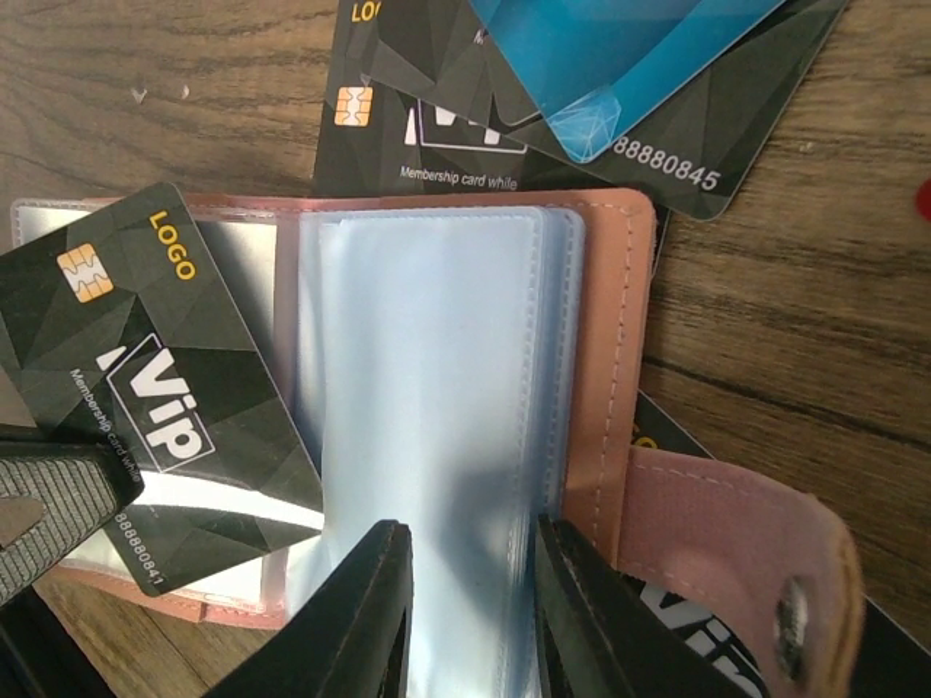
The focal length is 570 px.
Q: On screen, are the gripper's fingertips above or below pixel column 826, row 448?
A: In the image, the gripper's fingertips are below pixel column 826, row 448.
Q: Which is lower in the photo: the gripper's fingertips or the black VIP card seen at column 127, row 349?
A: The gripper's fingertips are lower in the photo.
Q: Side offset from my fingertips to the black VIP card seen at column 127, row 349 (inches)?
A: For the black VIP card seen at column 127, row 349: 3.0 in left.
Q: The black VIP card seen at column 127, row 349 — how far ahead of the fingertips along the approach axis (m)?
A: Something like 0.040 m.
